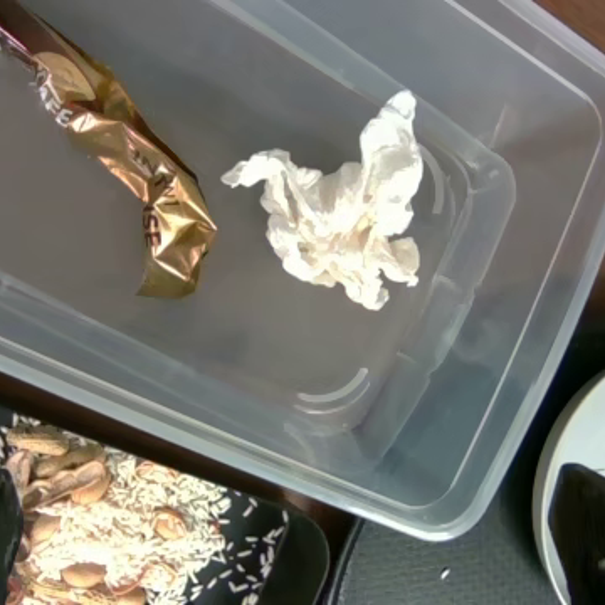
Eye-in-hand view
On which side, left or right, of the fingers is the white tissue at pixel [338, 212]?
right

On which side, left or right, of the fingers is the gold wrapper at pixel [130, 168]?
left

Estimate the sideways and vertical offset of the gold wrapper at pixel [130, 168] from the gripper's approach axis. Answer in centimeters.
left 6.9 centimeters, then up 2.0 centimeters

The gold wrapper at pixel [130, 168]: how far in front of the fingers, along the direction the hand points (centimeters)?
approx. 16.9 centimeters

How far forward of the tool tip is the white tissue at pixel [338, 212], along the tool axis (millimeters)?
approx. 163 millimeters

